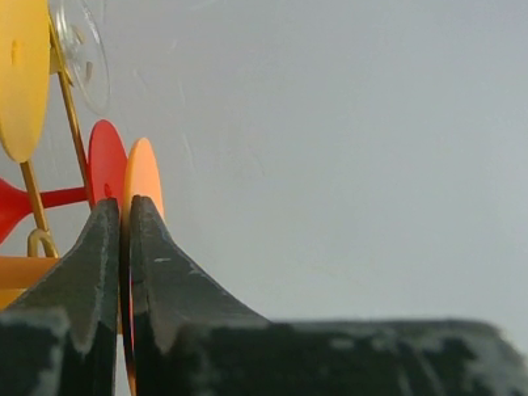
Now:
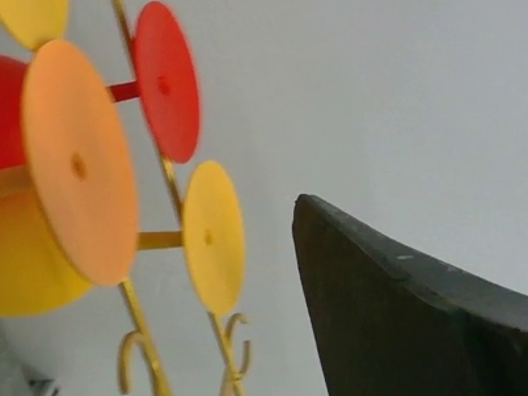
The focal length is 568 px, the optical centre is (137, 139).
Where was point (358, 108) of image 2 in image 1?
[256, 198]
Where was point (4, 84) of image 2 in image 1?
out of view
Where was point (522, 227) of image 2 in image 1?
[391, 304]
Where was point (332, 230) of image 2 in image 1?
on the gripper
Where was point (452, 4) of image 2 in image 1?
[332, 113]
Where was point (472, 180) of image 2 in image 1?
[350, 263]
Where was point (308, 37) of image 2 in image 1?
[214, 135]
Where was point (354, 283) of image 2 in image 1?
on the gripper
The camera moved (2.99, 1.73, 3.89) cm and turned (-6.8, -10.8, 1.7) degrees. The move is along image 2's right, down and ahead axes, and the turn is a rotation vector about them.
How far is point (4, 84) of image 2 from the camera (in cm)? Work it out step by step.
Match in image 1: out of view, so can't triangulate
Estimated depth ≈ 28.9 cm
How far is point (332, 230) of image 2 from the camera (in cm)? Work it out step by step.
Match in image 1: it moves with the camera, so can't triangulate
Estimated depth ≈ 12.1 cm
